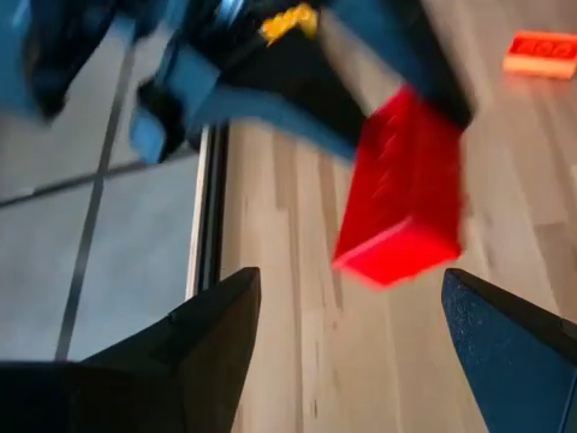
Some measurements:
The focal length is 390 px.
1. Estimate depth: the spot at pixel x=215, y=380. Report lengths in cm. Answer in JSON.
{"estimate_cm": 7.3}
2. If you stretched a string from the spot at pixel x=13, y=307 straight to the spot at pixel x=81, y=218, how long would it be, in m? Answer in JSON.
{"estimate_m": 0.514}
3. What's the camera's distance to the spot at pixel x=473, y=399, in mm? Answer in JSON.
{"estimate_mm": 292}
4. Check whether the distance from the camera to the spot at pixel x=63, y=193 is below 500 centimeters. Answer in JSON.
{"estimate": true}
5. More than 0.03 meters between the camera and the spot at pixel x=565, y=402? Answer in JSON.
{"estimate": true}
